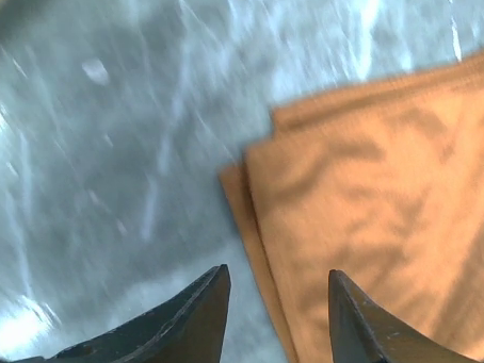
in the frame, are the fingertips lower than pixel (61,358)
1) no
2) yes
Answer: 1
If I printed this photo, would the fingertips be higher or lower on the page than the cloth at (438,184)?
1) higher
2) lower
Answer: 2
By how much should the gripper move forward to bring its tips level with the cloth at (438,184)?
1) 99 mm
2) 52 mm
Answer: 1
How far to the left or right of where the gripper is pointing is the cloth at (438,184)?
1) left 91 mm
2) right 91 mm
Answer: 2
